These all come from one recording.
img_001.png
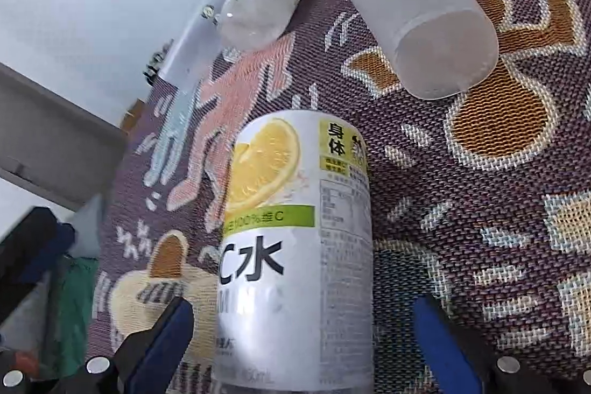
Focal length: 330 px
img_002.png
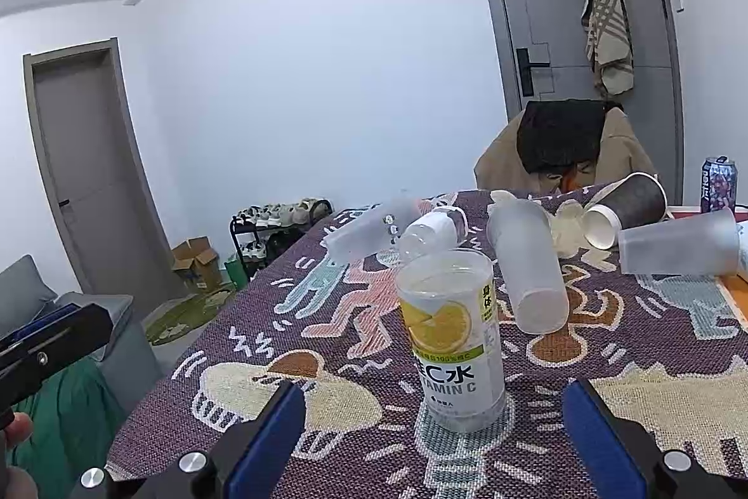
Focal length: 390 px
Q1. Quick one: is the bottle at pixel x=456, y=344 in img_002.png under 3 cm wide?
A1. no

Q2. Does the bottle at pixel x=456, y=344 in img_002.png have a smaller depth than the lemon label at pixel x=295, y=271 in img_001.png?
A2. no

